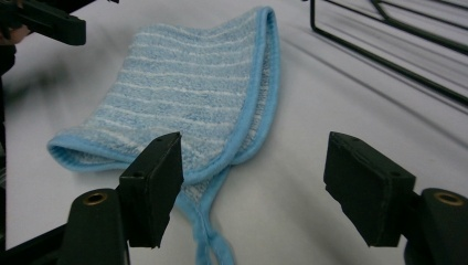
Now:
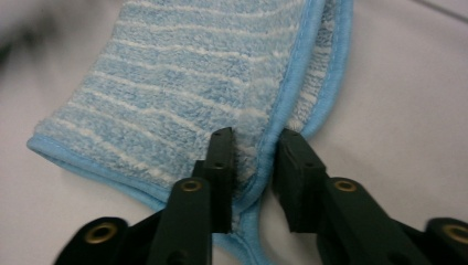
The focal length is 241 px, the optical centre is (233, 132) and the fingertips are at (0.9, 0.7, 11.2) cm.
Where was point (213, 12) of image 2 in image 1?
[191, 64]
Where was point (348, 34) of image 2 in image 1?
[277, 78]
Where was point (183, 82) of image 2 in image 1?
[171, 110]
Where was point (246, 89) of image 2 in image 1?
[215, 112]
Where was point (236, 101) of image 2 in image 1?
[208, 118]
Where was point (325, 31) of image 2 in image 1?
[264, 76]
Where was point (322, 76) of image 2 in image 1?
[264, 104]
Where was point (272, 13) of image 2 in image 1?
[231, 65]
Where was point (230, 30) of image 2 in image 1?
[202, 76]
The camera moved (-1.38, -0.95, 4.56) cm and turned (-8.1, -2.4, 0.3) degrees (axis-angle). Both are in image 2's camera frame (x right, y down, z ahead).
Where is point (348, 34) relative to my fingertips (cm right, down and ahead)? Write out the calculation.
Match in image 1: (277, 78)
Lens distortion: small
With the camera's turn undone = (277, 78) rotated by (8.1, 2.4, -0.3) degrees = (289, 40)
Shift in x = 289 - 348 = -59 px
Pixels from centre = 289 - 233 = 56 px
Depth = (focal length · move right - pixels from centre · move ahead) / shift = (241 · (-1.38) - 56 · 4.56) / (-59) = (-332.58 - 255.36) / (-59) = -587.94 / (-59) = 10.0 cm
Right of the camera = (x - centre x) · depth / focal length = (348 - 233) · 10.0 / 241 = 4.8 cm
Down from the camera = (y - centre y) · depth / focal length = (34 - 132) · 10.0 / 241 = -4.1 cm
Offset = (right, down, depth) - fingertips = (4.8, -4.1, 10.0) - (0.9, 0.7, 11.2) = (3.9, -4.8, -1.2) cm
Between the fingers? no
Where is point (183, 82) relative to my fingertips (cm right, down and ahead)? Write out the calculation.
Match in image 1: (171, 110)
Lens distortion: small
With the camera's turn undone = (171, 110) rotated by (8.1, 2.4, -0.3) degrees = (180, 76)
Shift in y = 76 - 82 = -6 px, too small to triangulate
Depth by eye ≈ 13.1 cm
Right of the camera = (x - centre x) · depth / focal length = (183 - 233) · 13.1 / 241 = -2.7 cm
Down from the camera = (y - centre y) · depth / focal length = (82 - 132) · 13.1 / 241 = -2.7 cm
Offset = (right, down, depth) - fingertips = (-2.7, -2.7, 13.1) - (0.9, 0.7, 11.2) = (-3.6, -3.4, 1.9) cm
Between the fingers? no
